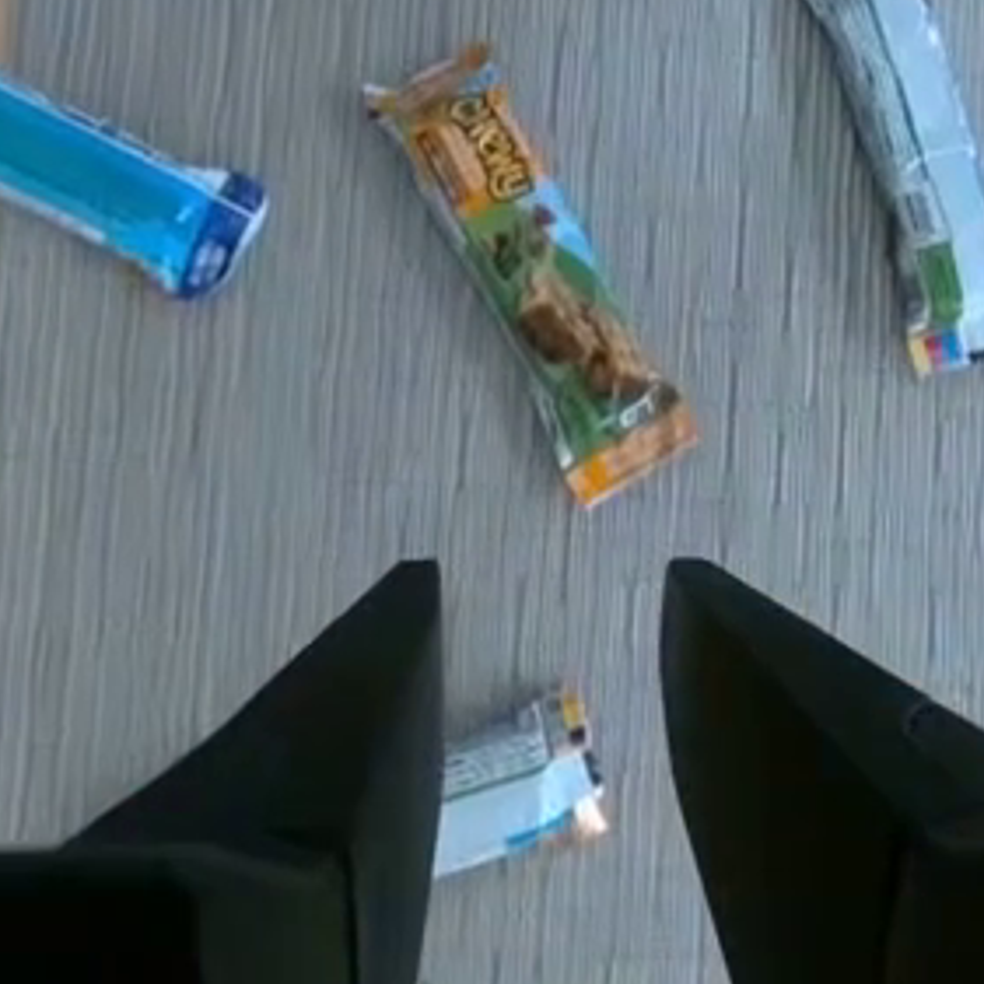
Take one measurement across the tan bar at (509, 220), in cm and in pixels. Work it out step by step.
Actual size ≈ 13.7 cm
Edge pixels: (428, 68), (645, 476)
Size in pixels = sqrt((645 - 428)^2 + (476 - 68)^2) = 462 px
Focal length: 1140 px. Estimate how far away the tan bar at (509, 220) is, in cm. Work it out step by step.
Distance from the camera = focal length * actual size / size in pixels = 1140 * 13.7 / 462 = 33.8 cm
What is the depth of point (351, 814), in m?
0.062
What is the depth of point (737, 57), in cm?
35.7
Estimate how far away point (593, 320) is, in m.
0.329
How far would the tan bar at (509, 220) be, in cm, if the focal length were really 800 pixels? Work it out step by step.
Distance from the camera = focal length * actual size / size in pixels = 800 * 13.7 / 462 = 23.7 cm
